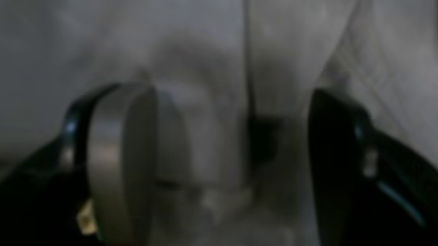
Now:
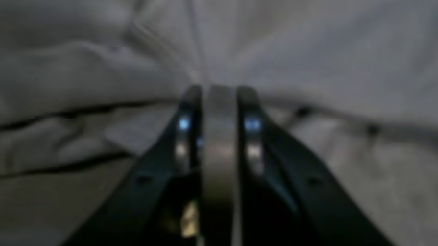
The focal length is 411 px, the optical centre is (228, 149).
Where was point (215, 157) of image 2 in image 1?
moved
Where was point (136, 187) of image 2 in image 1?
on the gripper
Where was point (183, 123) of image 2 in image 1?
on the gripper
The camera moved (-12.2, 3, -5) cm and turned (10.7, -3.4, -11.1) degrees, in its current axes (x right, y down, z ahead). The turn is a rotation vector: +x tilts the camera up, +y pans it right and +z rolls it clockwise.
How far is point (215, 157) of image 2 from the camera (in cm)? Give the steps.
Same point in image 1: it moved, so can't triangulate
Estimated depth ≈ 9.0 cm
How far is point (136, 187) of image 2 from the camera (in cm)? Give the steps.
Same point in image 1: it moves with the camera, so can't triangulate
Estimated depth ≈ 8.0 cm
